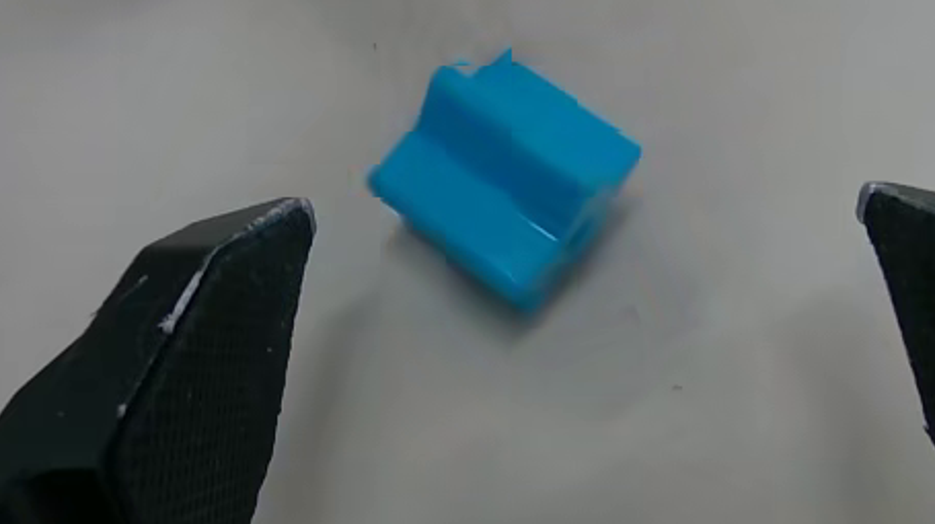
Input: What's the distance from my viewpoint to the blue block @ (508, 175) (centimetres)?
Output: The blue block @ (508, 175) sits about 12.0 cm away.
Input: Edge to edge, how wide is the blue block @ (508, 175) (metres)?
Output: Somewhere near 0.033 m.
